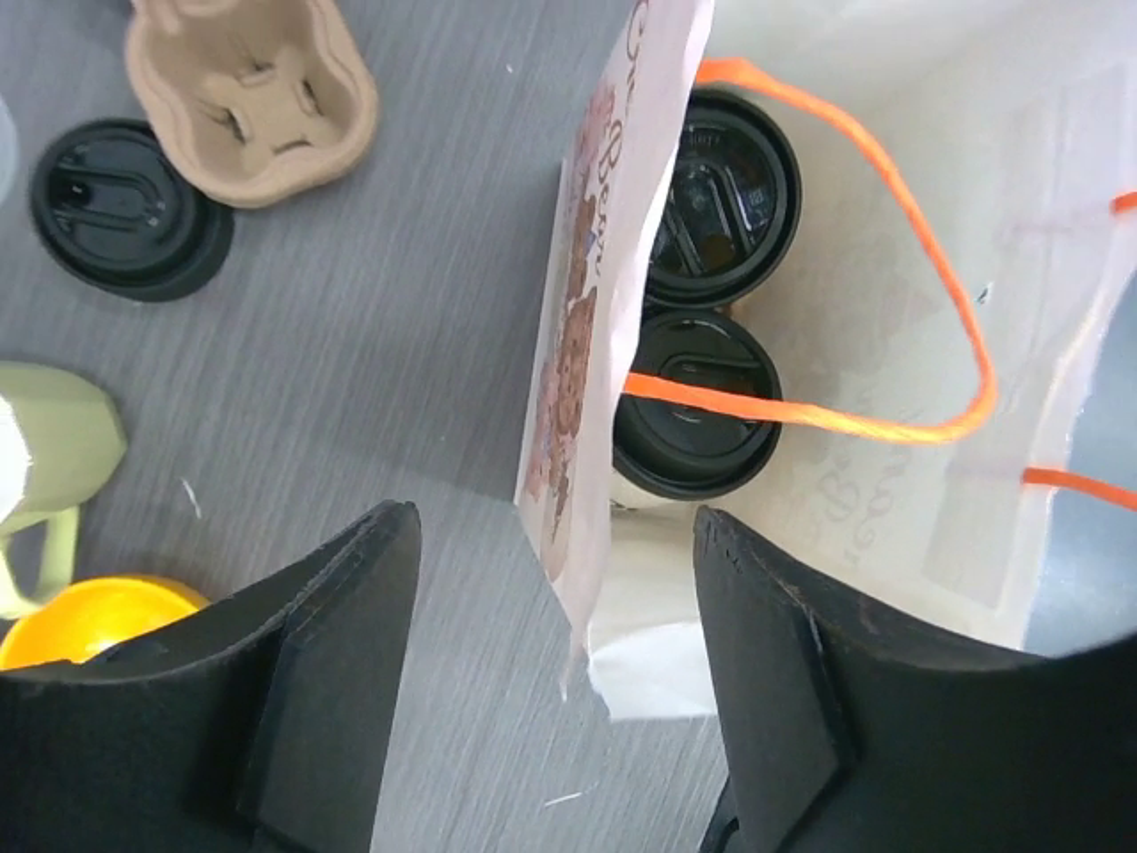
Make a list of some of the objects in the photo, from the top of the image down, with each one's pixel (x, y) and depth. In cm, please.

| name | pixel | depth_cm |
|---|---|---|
| cardboard cup carrier | [256, 103] | 37.3 |
| black plastic cup lid | [107, 201] | 34.4 |
| black plastic cup lid | [732, 208] | 28.2 |
| cardboard cup carrier | [935, 318] | 24.8 |
| light green mug | [63, 438] | 31.2 |
| black plastic cup lid | [667, 450] | 28.2 |
| white paper cup | [624, 494] | 41.4 |
| yellow bowl | [87, 617] | 36.2 |

